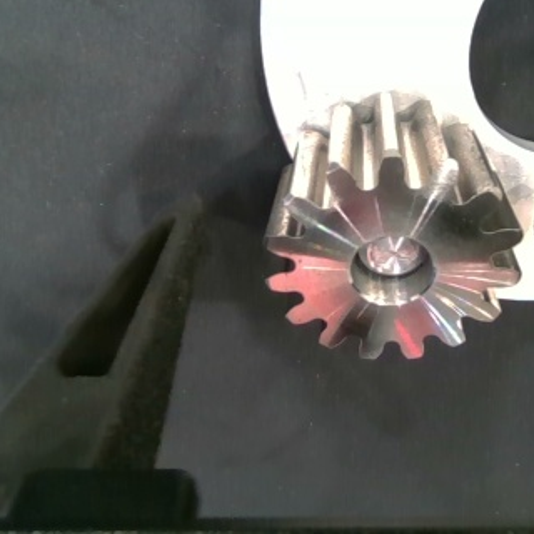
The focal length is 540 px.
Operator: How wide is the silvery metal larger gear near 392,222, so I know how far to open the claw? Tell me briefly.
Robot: Around 0.046 m across.
